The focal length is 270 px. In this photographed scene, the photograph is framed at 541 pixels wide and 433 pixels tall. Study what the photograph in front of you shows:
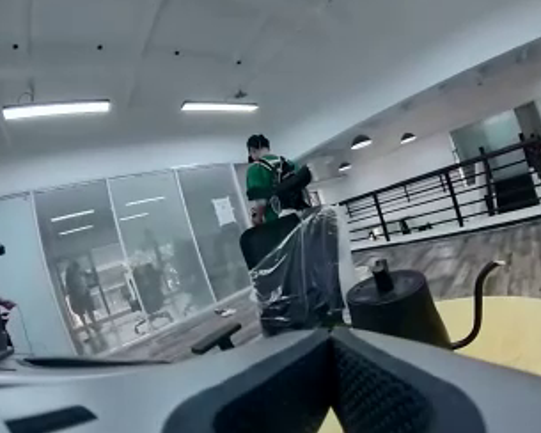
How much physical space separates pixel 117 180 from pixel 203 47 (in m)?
2.393

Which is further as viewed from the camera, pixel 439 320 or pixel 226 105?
pixel 226 105

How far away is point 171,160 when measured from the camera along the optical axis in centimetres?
455.5

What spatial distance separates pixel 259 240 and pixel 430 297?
1055 mm

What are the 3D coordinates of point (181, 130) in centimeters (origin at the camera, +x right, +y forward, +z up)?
(-164.1, 475.2, 152.8)

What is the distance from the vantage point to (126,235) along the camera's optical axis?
4.000 metres

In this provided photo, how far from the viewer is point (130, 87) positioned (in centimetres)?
391.0

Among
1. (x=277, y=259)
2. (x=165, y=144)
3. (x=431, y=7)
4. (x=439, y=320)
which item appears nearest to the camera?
(x=439, y=320)

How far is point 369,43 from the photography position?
3.394 m

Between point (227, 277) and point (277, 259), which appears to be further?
point (227, 277)

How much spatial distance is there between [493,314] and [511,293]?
1.575 m

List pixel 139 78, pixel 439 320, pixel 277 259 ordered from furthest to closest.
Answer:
pixel 139 78 > pixel 277 259 > pixel 439 320

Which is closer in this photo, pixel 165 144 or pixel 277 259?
pixel 277 259

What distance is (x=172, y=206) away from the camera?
4.424 meters

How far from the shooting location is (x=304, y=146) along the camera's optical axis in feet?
15.715

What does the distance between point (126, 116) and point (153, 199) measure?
60.21 inches

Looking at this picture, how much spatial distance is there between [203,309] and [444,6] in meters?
5.674

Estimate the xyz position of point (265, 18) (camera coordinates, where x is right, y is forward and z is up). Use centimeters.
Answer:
(-17.8, 319.7, 270.5)

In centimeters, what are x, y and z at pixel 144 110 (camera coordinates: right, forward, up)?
(-228.3, 450.0, 181.4)

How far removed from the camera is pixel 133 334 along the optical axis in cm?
374.8

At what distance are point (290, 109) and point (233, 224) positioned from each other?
94.57 inches

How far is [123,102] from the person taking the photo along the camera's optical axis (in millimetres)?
4181

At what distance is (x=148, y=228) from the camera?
4.170 metres
